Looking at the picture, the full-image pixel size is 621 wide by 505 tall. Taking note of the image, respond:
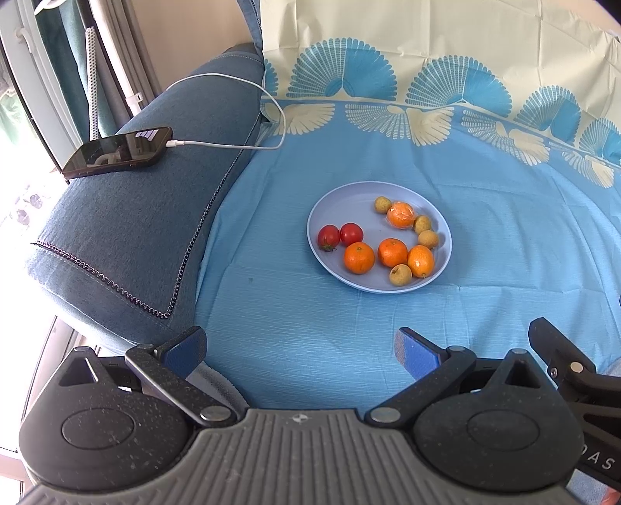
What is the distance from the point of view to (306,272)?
1.158ft

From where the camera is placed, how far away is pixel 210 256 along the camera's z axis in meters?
0.380

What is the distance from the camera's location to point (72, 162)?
0.909ft

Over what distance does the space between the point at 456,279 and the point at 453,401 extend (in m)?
0.311

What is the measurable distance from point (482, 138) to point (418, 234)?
0.356 metres

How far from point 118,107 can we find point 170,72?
259mm

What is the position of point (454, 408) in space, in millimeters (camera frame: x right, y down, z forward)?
(37, 36, 57)

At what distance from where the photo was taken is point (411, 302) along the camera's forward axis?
31.7cm

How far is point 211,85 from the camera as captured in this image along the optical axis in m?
0.436

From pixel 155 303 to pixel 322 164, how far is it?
356 mm

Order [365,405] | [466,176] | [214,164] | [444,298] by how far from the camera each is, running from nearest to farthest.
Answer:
[365,405]
[444,298]
[214,164]
[466,176]

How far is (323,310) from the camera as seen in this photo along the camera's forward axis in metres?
0.322

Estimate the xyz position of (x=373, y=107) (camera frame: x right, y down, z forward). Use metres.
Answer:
(0.162, -0.347, 0.581)

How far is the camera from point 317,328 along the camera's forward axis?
31.0 centimetres

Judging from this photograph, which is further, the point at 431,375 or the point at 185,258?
the point at 185,258

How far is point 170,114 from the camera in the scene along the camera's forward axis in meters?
0.356

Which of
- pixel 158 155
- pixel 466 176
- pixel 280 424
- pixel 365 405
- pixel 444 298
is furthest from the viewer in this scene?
pixel 466 176

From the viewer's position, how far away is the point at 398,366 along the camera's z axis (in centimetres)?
27.4

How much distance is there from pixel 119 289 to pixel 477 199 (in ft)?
1.677

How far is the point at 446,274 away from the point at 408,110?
42.1 centimetres

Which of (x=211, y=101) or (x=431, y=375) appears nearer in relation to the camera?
(x=431, y=375)

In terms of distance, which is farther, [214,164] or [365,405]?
[214,164]

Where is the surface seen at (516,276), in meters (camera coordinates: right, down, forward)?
(0.294, 0.022, 0.317)
